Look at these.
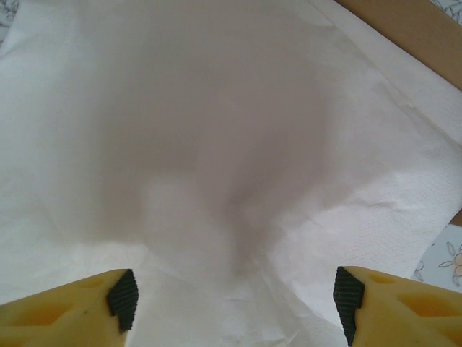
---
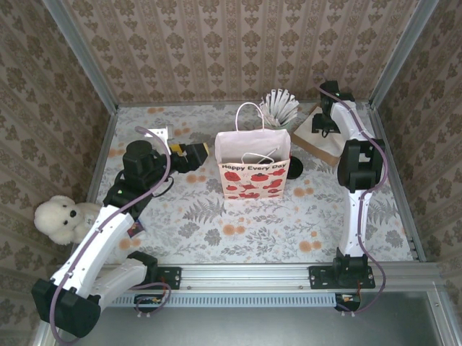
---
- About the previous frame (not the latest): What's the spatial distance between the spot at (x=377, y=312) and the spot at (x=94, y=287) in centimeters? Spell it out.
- seven centimetres
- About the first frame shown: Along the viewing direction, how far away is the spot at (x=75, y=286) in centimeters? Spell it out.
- eight centimetres
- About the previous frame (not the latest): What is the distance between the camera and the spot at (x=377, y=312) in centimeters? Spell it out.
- seven centimetres
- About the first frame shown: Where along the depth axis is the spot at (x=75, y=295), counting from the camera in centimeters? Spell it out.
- seven centimetres
